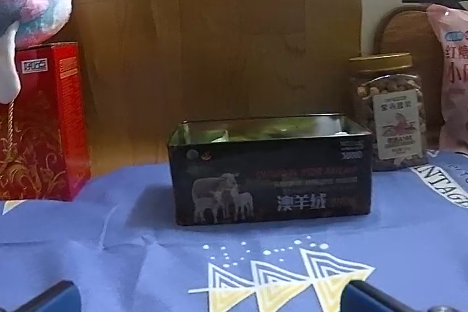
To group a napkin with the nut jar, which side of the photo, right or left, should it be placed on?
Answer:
right
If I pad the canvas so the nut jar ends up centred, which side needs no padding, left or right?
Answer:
left
